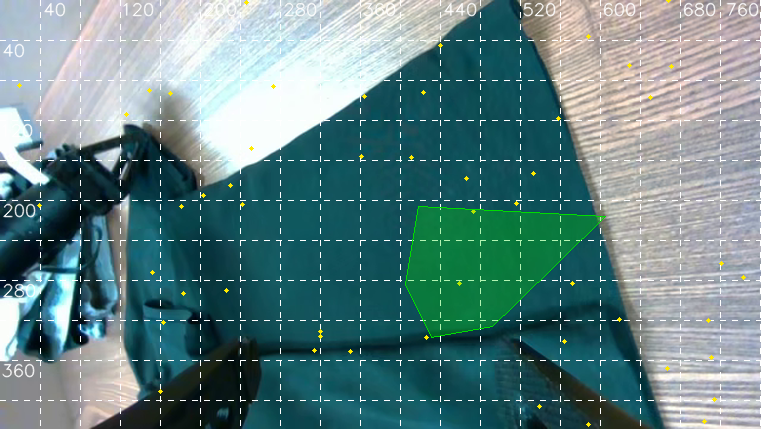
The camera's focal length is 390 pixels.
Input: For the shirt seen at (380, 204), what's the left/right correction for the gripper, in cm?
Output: right: 0.2
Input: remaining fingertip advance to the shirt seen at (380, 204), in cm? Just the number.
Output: 18.7
